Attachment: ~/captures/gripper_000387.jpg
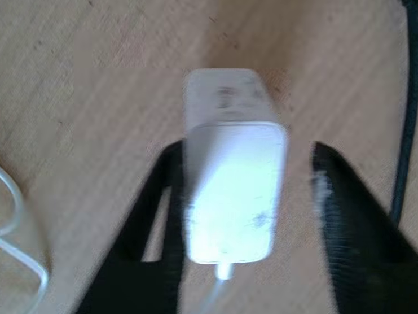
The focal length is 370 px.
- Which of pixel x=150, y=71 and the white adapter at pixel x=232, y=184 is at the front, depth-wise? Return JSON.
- {"answer": "white adapter at pixel x=232, y=184"}
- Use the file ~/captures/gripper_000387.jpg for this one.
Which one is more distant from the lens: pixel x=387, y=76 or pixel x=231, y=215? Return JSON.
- {"answer": "pixel x=387, y=76"}
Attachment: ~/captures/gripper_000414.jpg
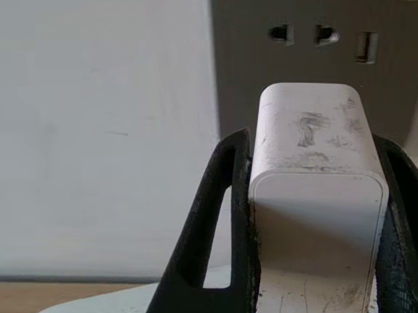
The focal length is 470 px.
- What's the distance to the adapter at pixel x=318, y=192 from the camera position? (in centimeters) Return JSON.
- {"answer_cm": 9.4}
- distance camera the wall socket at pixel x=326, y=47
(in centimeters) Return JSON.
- {"answer_cm": 18.4}
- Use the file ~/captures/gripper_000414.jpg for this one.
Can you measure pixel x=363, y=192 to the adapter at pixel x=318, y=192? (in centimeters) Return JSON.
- {"answer_cm": 0.9}
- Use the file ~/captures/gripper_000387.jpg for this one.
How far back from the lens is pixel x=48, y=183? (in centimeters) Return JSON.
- {"answer_cm": 17.0}
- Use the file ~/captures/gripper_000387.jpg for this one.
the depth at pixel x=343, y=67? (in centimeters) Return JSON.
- {"answer_cm": 15.9}
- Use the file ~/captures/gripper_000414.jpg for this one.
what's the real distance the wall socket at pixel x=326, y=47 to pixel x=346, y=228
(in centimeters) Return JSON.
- {"answer_cm": 10.7}
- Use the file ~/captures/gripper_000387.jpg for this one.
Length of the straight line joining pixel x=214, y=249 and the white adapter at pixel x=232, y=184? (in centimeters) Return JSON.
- {"answer_cm": 2.5}
